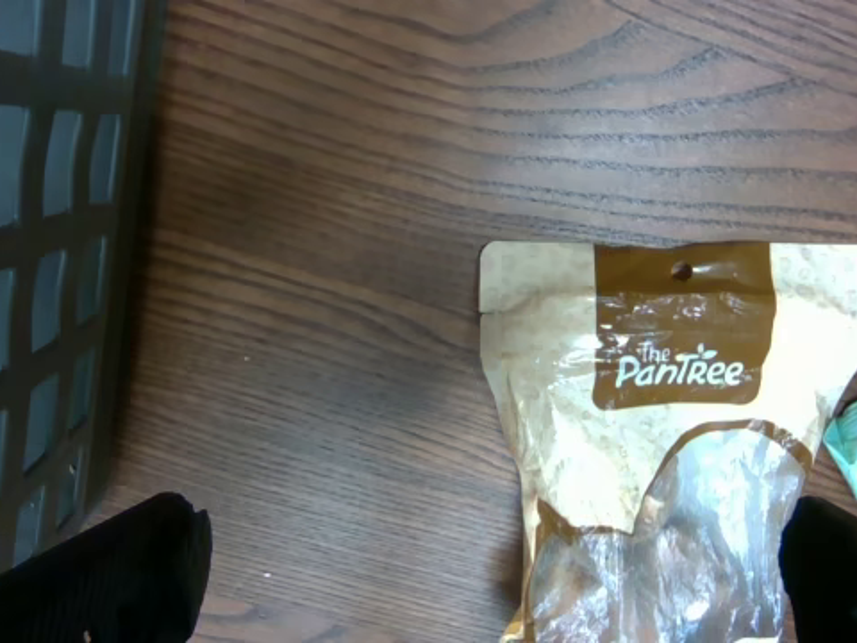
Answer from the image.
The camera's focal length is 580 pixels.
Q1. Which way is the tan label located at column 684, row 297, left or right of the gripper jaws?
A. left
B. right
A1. B.

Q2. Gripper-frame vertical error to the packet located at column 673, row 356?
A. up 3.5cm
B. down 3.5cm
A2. B.

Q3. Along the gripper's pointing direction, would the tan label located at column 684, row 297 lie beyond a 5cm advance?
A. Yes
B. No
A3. A.

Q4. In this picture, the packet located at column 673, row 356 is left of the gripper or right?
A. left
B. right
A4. B.

